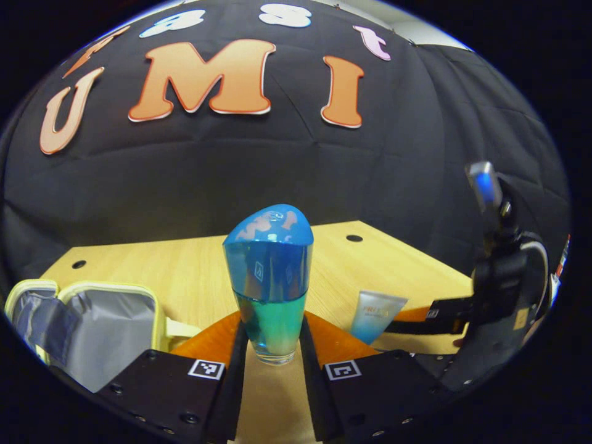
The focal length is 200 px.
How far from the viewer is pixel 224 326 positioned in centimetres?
10.5

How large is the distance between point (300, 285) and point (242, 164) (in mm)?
496

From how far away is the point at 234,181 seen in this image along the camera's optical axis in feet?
1.716

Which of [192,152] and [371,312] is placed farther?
[192,152]

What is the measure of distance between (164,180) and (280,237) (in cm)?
52.2

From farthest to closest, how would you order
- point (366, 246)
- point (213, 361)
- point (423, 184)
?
point (423, 184), point (366, 246), point (213, 361)

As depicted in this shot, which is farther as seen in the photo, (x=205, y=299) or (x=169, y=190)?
(x=169, y=190)

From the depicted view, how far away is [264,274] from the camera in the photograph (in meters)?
0.079

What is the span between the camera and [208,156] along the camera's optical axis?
1.519ft

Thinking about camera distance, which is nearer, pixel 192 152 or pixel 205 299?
pixel 205 299

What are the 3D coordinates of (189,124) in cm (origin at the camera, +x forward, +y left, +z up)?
(39.9, 26.9, 29.4)

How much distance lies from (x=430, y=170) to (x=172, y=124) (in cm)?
107.0

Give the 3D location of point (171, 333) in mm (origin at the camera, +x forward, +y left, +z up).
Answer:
(177, 155, -165)

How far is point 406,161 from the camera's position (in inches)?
28.08

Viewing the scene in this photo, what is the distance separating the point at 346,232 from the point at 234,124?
0.521 meters

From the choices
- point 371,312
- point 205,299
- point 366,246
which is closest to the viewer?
point 371,312

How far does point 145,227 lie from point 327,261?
0.546 m

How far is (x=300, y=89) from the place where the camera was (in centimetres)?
45.8

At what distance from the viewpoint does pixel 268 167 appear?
542 mm

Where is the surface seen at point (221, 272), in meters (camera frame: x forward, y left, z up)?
(0.414, 0.168, -0.133)

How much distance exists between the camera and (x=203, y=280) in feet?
1.236

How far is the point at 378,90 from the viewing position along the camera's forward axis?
20.83 inches

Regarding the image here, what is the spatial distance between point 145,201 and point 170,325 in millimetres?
428
